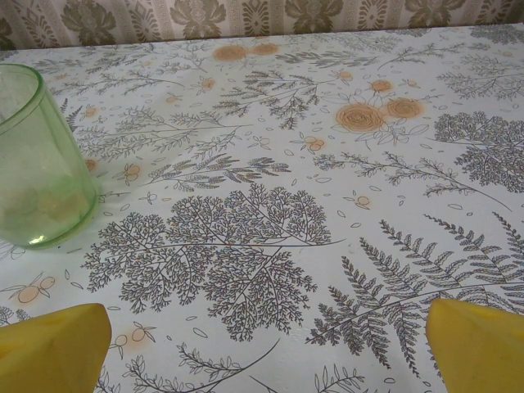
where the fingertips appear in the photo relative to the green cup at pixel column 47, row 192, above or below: below
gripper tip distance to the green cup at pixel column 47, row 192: 15.6 cm
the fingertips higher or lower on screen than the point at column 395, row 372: higher
